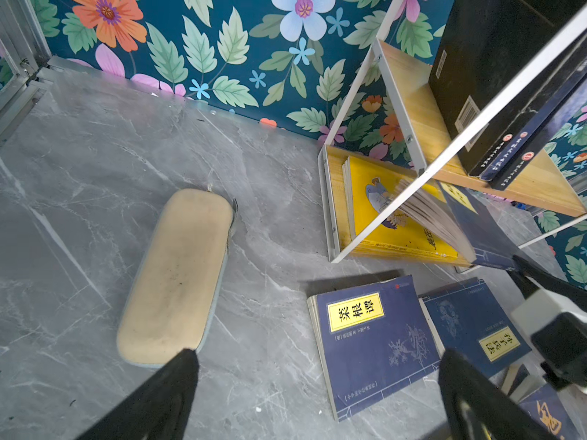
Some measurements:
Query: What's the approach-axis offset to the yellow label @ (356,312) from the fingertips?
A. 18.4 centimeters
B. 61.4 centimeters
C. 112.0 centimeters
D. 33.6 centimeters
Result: A. 18.4 centimeters
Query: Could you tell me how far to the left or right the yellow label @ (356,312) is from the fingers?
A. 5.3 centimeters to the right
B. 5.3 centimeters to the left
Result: A. 5.3 centimeters to the right
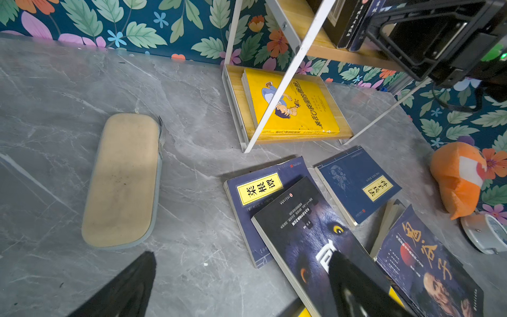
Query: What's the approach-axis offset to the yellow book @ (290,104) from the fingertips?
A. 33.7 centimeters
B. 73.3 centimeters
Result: A. 33.7 centimeters
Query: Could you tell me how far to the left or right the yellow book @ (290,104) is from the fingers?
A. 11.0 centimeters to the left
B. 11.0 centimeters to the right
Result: B. 11.0 centimeters to the right
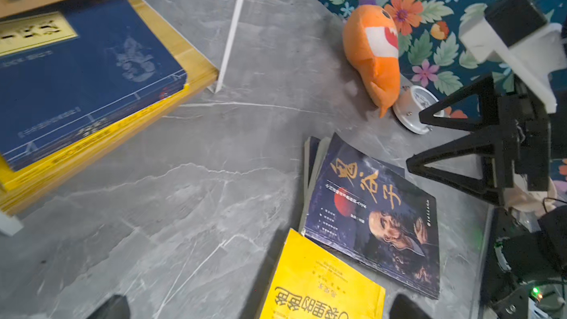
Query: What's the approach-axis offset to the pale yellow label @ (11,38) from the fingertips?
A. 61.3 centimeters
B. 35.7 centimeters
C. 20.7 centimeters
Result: C. 20.7 centimeters
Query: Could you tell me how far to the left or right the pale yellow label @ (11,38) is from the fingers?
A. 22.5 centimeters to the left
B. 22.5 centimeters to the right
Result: A. 22.5 centimeters to the left
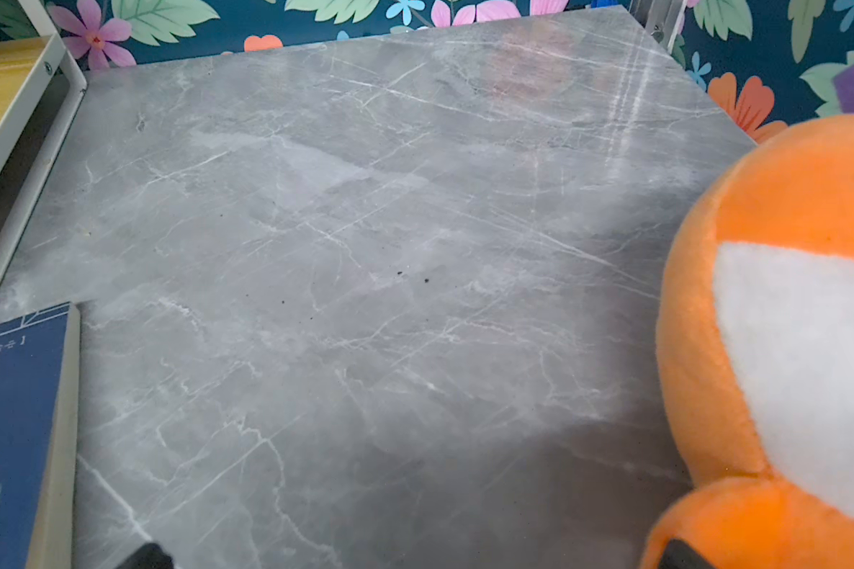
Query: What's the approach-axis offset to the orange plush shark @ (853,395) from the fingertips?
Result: 1.9 centimeters.
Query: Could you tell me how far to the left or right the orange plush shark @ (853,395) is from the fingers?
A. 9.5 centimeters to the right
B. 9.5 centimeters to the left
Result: A. 9.5 centimeters to the right
